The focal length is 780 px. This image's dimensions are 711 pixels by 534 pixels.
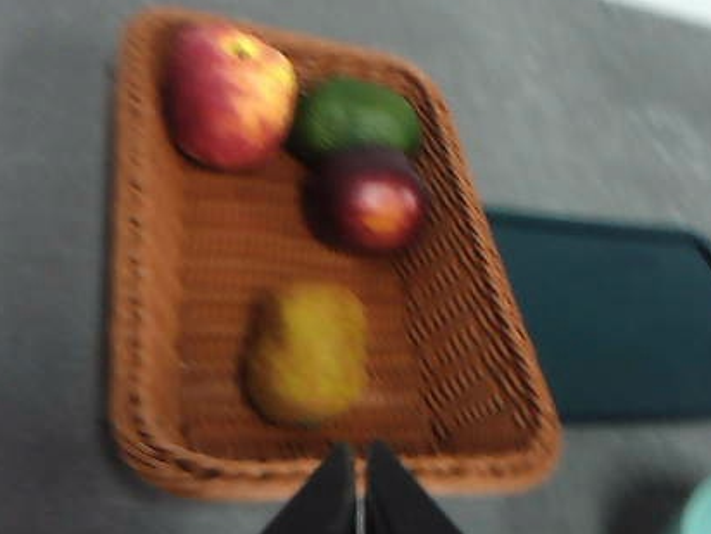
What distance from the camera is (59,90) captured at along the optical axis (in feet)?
1.517

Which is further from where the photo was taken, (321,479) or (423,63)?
(423,63)

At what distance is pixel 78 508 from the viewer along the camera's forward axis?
319mm

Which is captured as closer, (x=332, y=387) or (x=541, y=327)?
(x=332, y=387)

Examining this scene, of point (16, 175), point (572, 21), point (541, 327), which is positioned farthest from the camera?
point (572, 21)

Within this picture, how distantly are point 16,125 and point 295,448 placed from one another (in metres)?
0.237

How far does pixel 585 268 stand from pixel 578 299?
0.033 meters

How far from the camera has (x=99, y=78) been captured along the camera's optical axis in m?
0.481

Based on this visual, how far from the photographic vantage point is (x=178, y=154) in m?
0.443

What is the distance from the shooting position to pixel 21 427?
33.1 cm

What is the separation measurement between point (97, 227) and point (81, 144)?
0.061 m

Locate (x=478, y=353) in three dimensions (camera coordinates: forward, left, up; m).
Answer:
(0.394, -0.062, -0.044)

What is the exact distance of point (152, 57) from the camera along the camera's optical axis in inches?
16.84

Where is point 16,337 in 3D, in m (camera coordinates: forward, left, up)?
(0.355, 0.153, -0.032)

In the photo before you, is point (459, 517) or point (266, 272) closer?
point (459, 517)

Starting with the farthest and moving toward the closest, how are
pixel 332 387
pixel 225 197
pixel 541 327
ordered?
1. pixel 541 327
2. pixel 225 197
3. pixel 332 387

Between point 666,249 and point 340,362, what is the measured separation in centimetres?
34.8

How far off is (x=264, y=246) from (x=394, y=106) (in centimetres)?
11.5

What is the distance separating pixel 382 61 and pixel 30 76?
20.9 cm

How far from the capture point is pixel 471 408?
38.6 centimetres

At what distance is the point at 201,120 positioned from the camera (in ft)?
1.362

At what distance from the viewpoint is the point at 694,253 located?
600 mm

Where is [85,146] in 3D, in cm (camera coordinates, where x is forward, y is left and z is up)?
(44.2, 15.1, 6.8)
